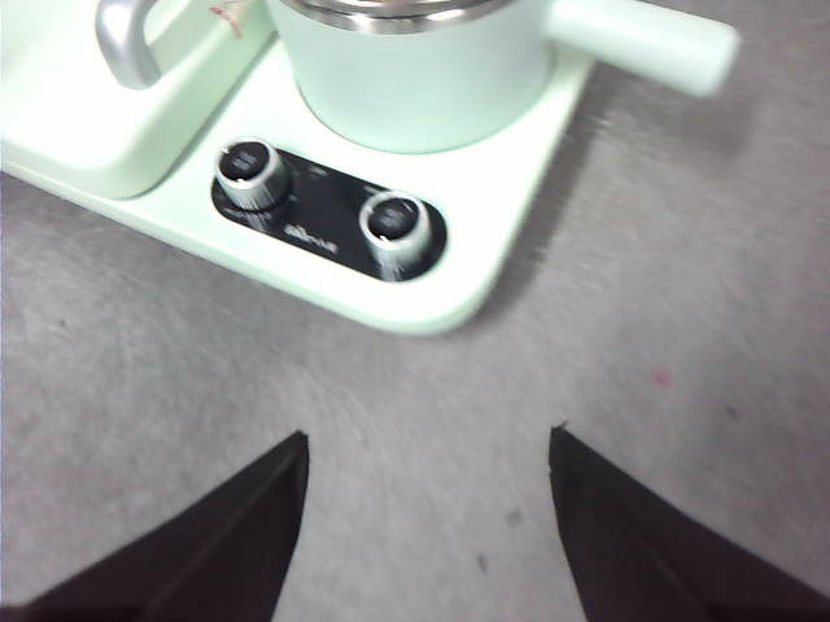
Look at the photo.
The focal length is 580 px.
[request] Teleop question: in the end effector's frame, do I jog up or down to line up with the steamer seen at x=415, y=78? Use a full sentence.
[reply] In the gripper's frame, pointing straight at the steamer seen at x=415, y=78 requires the gripper to move up.
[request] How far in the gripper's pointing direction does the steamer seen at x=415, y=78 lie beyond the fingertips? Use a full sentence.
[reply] To be level with the steamer seen at x=415, y=78, the gripper must still advance 185 mm.
